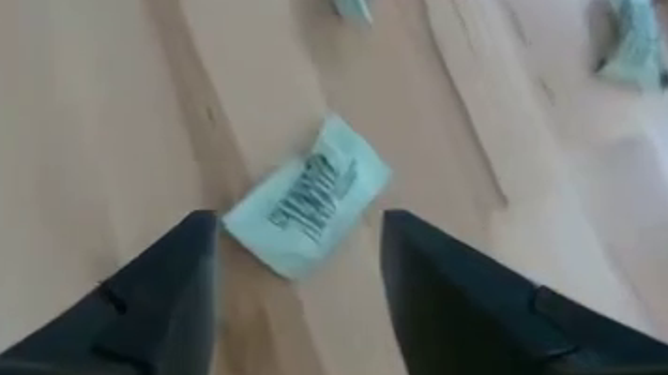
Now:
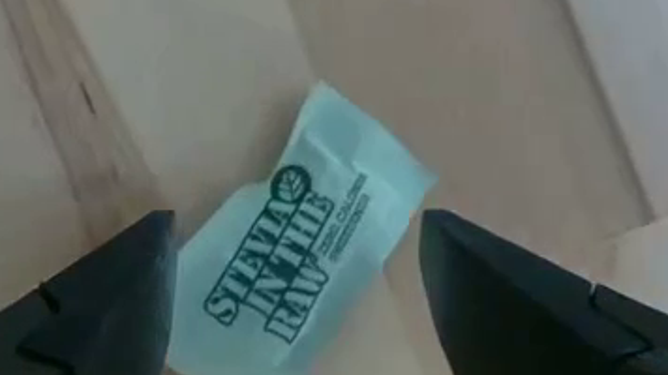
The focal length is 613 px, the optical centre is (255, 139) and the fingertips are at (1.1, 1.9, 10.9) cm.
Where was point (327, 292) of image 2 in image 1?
[336, 218]
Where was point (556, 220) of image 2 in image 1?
[456, 199]
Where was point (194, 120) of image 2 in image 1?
[266, 125]
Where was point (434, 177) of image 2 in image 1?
[392, 169]
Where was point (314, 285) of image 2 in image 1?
[329, 212]
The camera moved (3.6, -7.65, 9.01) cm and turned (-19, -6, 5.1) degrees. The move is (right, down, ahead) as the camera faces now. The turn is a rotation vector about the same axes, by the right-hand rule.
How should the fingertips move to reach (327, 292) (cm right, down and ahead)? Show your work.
In image 1: (336, 218)
Lens distortion: small
With the camera's turn undone = (336, 218) rotated by (19, 6, -5.1) degrees = (402, 1)
Shift in y = 1 − 292 = -291 px
Pixels from centre = 1 − 139 = -138 px
Depth = (focal length × move down − pixels from centre × move ahead) / shift = (613 × (-7.65) − (-138) × 9.01) / (-291) = (-4689.45 − (-1243.38)) / (-291) = -3446.07 / (-291) = 11.8 cm
Right of the camera = (x − centre x) × depth / focal length = (327 − 255) × 11.8 / 613 = 1.4 cm
Down from the camera = (y − centre y) × depth / focal length = (292 − 139) × 11.8 / 613 = 2.9 cm
From the fingertips = (right, down, depth) − fingertips = (1.4, 2.9, 11.8) − (1.1, 1.9, 10.9) = (0.3, 1.0, 0.9) cm
Would the fingertips close on that exact spot? maybe
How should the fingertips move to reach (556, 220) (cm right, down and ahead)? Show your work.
In image 1: (456, 199)
Lens distortion: small
With the camera's turn undone = (456, 199) rotated by (19, 6, -5.1) degrees = (533, -32)
Shift in y = -32 − 220 = -252 px
Pixels from centre = -32 − 139 = -171 px
Depth = (focal length × move down − pixels from centre × move ahead) / shift = (613 × (-7.65) − (-171) × 9.01) / (-252) = (-4689.45 − (-1540.71)) / (-252) = -3148.74 / (-252) = 12.5 cm
Right of the camera = (x − centre x) × depth / focal length = (556 − 255) × 12.5 / 613 = 6.1 cm
Down from the camera = (y − centre y) × depth / focal length = (220 − 139) × 12.5 / 613 = 1.7 cm
From the fingertips = (right, down, depth) − fingertips = (6.1, 1.7, 12.5) − (1.1, 1.9, 10.9) = (5.0, -0.2, 1.6) cm
Would the fingertips close on that exact spot? no
